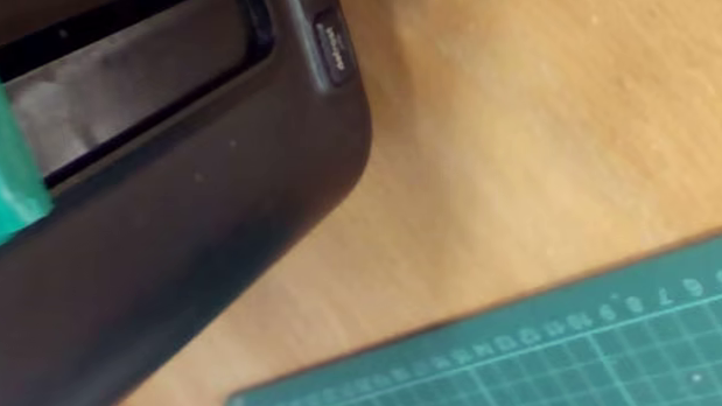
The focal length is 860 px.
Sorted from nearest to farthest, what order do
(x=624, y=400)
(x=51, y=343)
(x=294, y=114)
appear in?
1. (x=51, y=343)
2. (x=294, y=114)
3. (x=624, y=400)

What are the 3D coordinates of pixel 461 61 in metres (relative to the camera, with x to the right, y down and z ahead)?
(0.045, -0.064, 0.382)

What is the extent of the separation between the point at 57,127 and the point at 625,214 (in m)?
0.243

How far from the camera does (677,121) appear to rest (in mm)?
343

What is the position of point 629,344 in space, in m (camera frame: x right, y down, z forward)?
(0.125, 0.066, 0.404)

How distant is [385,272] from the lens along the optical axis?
0.470 metres

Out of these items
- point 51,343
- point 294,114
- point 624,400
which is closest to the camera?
point 51,343

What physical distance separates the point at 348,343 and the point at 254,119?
9.41 inches

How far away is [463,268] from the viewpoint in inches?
17.29

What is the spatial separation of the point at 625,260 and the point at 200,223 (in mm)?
202

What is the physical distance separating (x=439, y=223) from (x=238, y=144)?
163 mm

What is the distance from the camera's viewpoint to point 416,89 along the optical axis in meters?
0.402

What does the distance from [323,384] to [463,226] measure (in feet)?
0.539

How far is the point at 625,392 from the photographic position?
41.7 cm

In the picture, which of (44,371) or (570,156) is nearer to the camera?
(44,371)

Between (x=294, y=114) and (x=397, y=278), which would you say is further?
(x=397, y=278)

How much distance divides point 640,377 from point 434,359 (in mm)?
115

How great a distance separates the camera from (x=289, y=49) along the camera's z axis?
1.043 feet

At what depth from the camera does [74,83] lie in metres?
0.240

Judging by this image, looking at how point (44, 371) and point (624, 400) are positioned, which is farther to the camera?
point (624, 400)

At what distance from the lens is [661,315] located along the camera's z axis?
38.8cm

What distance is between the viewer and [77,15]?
241mm

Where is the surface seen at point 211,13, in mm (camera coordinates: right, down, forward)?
(-50, -63, 286)
